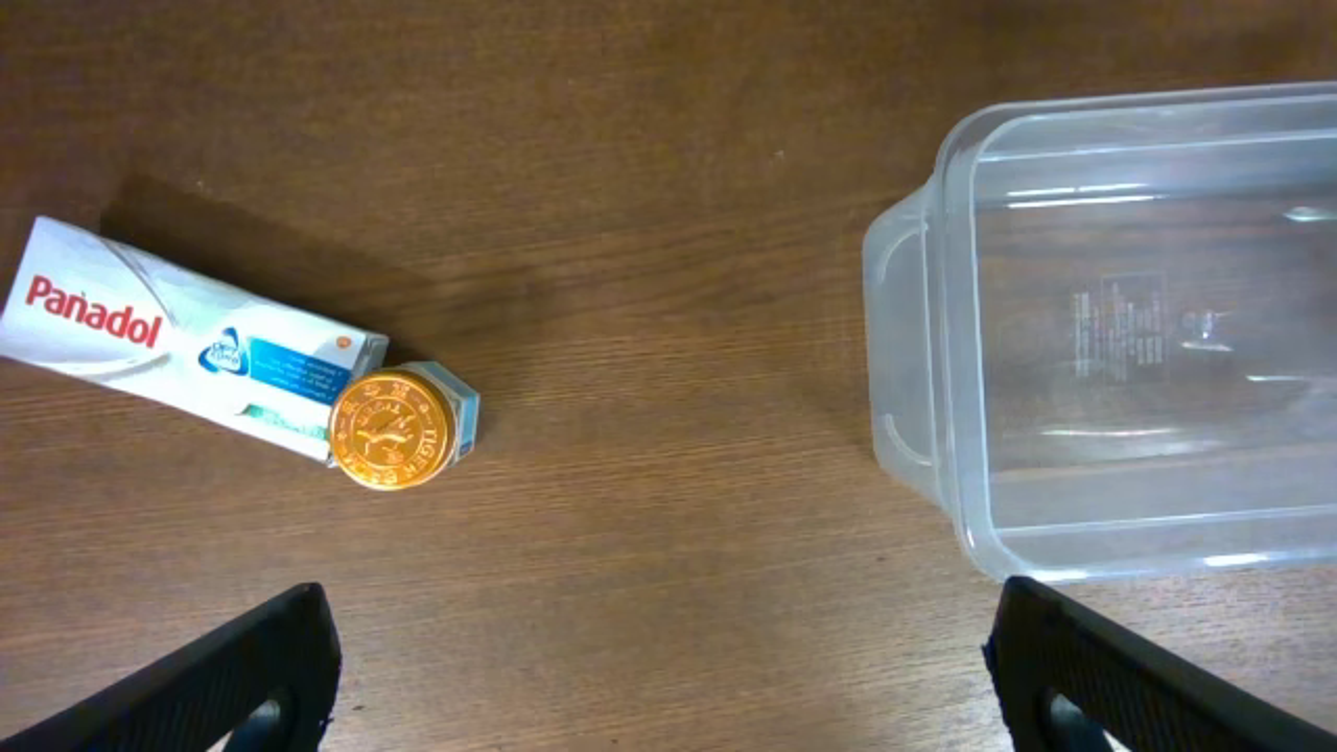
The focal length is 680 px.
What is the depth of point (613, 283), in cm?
27.3
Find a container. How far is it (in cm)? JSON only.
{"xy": [1101, 262], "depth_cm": 28.6}
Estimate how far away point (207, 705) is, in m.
0.069
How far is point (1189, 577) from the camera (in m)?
0.296
